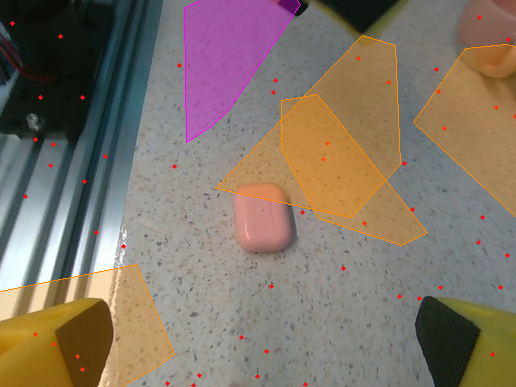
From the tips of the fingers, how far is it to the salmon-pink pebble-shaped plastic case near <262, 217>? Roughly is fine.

16 cm.

